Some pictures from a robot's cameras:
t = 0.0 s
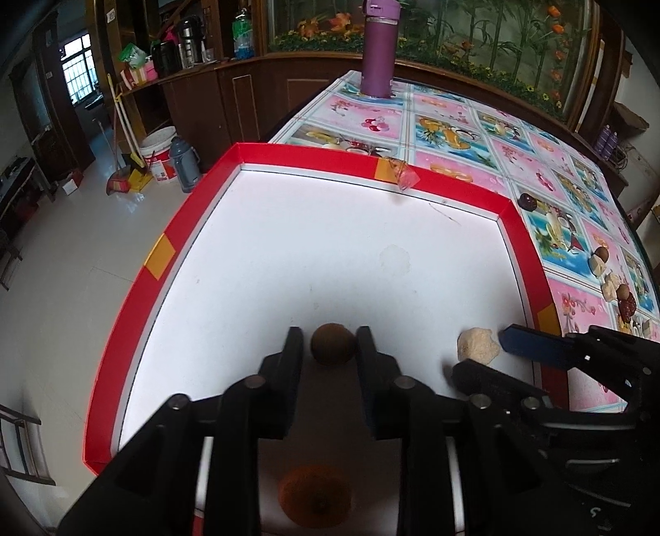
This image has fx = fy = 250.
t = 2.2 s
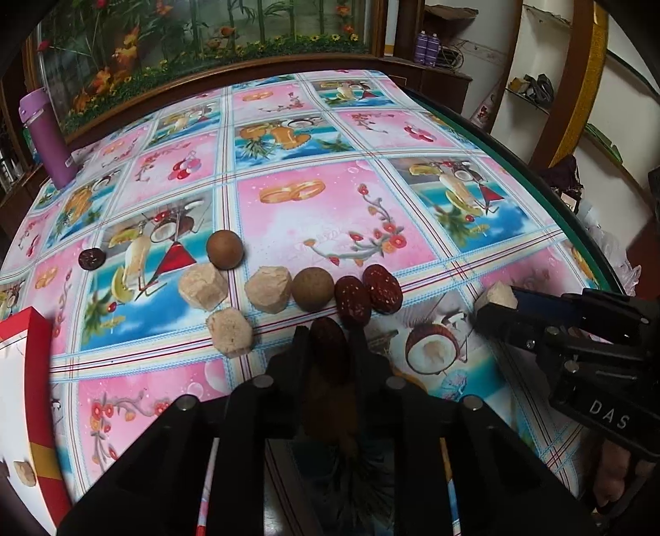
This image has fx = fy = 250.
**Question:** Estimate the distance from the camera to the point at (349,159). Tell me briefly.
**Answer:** Roughly 227 mm.

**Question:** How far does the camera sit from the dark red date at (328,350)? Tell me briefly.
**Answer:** About 115 mm from the camera.

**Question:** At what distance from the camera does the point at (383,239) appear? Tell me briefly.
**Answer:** Looks like 169 mm.

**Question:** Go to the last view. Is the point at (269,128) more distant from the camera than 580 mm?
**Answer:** No.

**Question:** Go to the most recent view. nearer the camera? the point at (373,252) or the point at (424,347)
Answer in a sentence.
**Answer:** The point at (424,347) is closer.

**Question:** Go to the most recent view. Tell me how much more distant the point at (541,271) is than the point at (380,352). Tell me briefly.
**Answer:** Just about 32 mm.

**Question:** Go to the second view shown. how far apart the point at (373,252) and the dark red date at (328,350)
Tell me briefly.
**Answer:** Roughly 75 mm.

